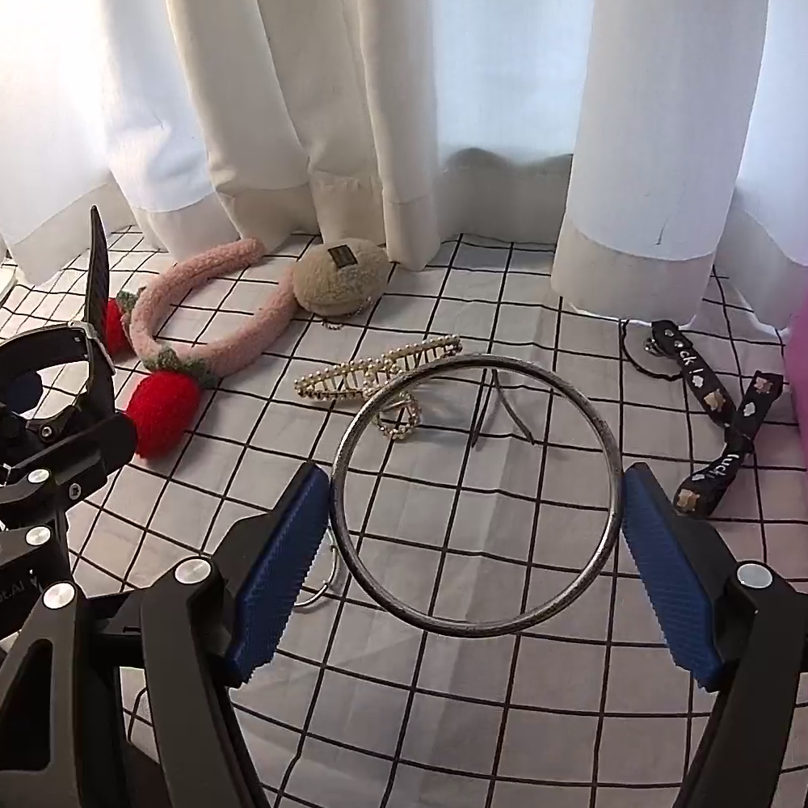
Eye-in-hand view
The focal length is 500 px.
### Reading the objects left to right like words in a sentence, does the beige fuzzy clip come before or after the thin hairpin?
Before.

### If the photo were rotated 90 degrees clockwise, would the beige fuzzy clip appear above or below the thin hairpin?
Above.

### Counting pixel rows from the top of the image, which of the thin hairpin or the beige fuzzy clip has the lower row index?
The beige fuzzy clip.

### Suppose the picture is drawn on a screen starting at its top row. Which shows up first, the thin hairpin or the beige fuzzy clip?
The beige fuzzy clip.

